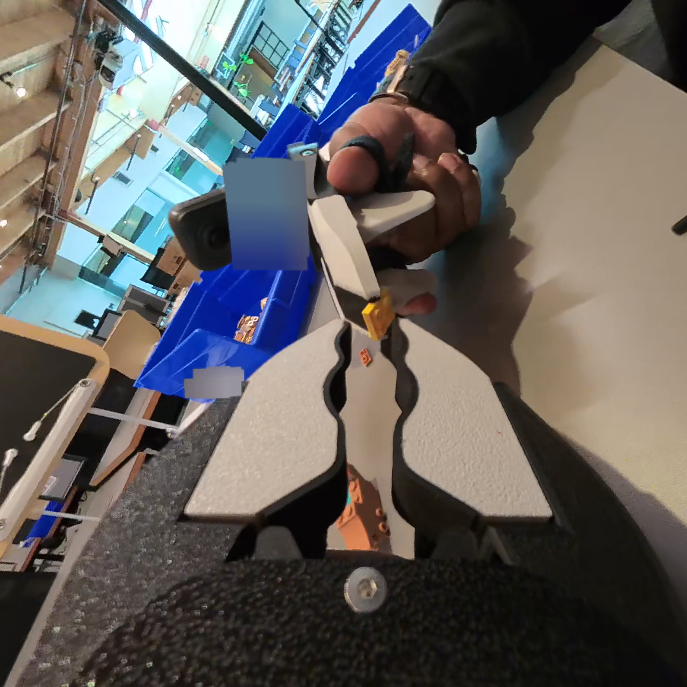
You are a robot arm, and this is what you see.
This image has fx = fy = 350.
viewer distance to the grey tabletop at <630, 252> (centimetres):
14.9
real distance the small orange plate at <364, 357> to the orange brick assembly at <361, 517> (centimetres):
12.7
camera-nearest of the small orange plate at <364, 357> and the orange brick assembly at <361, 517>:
orange brick assembly
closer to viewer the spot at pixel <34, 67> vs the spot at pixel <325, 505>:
spot at pixel <325, 505>
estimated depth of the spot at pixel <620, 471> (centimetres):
11.6
